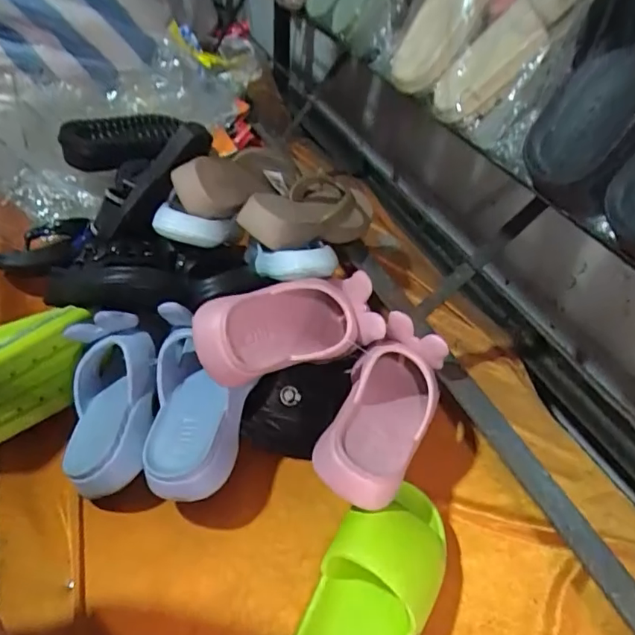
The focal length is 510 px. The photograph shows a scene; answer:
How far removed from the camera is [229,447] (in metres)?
0.503

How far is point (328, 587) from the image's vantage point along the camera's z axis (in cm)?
47.2

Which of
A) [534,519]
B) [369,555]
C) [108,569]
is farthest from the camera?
[534,519]

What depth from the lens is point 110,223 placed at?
0.667 meters

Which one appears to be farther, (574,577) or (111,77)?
(111,77)

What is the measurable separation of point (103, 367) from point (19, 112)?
29.94 inches

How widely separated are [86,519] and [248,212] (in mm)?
378

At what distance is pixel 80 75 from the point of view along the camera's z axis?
1.148 meters

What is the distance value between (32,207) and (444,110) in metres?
0.724

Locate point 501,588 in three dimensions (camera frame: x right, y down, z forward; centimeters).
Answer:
(18.3, 26.9, 51.0)

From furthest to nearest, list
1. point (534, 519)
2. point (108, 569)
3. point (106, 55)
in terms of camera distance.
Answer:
1. point (106, 55)
2. point (534, 519)
3. point (108, 569)

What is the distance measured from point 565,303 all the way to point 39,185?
887 mm

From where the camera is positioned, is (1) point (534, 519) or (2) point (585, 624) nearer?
(2) point (585, 624)

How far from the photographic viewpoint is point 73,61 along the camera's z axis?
1125 millimetres

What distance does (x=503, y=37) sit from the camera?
410mm

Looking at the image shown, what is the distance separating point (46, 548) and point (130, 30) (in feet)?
3.498

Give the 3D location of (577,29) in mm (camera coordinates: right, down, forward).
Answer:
(190, -211, 376)

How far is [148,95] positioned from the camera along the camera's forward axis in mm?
1153

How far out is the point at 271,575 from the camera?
1.656 feet

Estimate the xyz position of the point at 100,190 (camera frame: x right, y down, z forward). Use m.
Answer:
(-0.371, -0.217, 0.879)

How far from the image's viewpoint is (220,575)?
50.5 cm

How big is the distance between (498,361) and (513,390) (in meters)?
0.051

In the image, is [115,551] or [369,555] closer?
[369,555]
